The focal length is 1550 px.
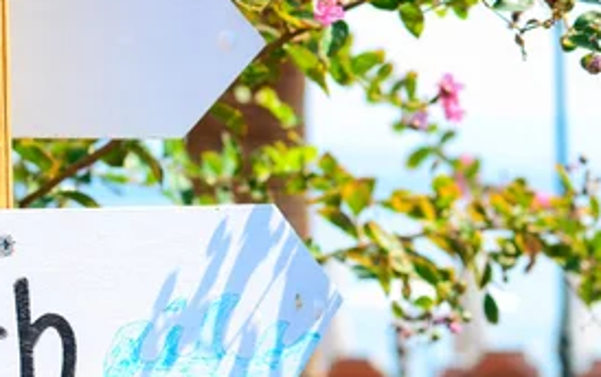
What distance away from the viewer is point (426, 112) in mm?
1922

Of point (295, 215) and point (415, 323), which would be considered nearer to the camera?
point (415, 323)

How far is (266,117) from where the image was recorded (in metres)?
5.48

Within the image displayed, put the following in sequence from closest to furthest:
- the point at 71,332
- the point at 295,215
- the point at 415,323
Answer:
the point at 71,332, the point at 415,323, the point at 295,215

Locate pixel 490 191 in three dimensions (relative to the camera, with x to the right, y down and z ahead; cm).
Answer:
(24, 0, 194)

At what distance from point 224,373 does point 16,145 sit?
28.8 inches

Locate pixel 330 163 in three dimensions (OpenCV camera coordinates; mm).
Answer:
(36, -30, 1859)

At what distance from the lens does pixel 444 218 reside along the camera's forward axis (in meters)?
1.80

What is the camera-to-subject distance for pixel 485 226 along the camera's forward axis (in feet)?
5.98

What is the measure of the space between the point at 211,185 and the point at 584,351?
1414cm

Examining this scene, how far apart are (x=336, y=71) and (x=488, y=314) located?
1.09 feet

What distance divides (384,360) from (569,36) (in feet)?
85.4

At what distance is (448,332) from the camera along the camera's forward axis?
70.1 inches

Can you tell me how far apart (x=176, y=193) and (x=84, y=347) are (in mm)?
933

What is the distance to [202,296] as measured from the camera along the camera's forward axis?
3.67ft

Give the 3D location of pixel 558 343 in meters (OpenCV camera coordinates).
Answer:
(2.09, 1.25, 12.59)

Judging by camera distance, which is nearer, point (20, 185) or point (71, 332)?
point (71, 332)

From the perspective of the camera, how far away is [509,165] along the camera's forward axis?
1.99m

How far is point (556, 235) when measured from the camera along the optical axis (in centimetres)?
188

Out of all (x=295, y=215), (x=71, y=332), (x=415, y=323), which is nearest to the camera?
(x=71, y=332)

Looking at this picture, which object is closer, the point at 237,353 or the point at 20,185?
the point at 237,353

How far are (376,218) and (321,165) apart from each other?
0.09m

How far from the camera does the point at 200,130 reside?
164 inches
